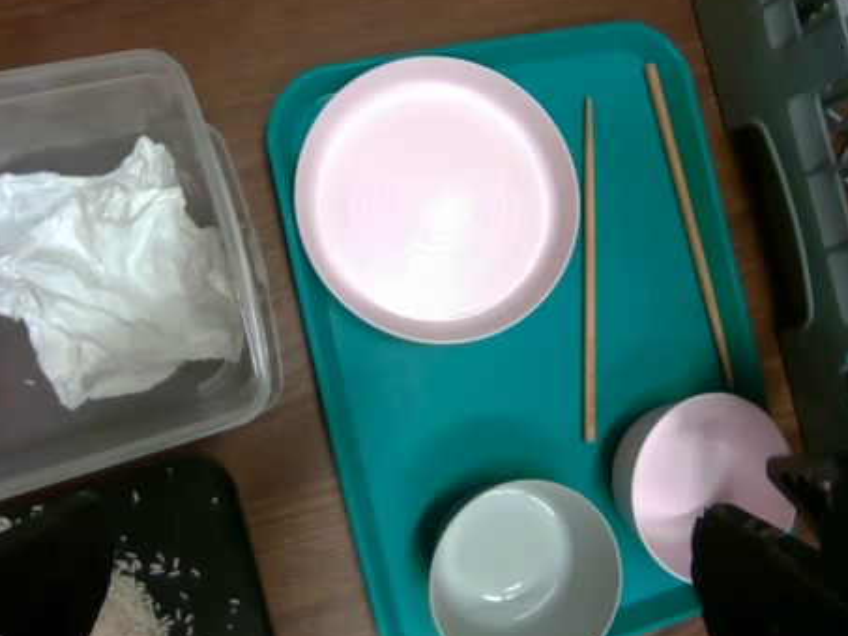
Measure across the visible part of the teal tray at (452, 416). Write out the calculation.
Real span ≈ 30.8 cm
Edges: (319, 388), (742, 292)
Span in pixels = √((742 - 319)² + (388 - 292)²) = 434 px
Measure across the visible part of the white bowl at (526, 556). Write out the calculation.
Real span ≈ 11.5 cm
Edges: (433, 563), (620, 563)
Span in pixels = 620 - 433 = 187 px
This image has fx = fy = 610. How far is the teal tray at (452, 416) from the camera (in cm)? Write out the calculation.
Depth = focal length × real span / span in pixels = 610 × 30.8 / 434 = 43.3 cm
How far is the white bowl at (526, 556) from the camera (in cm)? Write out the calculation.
Depth = focal length × real span / span in pixels = 610 × 11.5 / 187 = 37.5 cm
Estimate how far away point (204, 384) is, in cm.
37.5
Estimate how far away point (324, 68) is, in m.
0.391
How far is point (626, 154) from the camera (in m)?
0.438
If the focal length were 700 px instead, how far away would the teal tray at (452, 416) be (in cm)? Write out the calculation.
Depth = focal length × real span / span in pixels = 700 × 30.8 / 434 = 49.7 cm
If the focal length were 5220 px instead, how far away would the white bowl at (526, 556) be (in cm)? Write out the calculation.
Depth = focal length × real span / span in pixels = 5220 × 11.5 / 187 = 321.0 cm
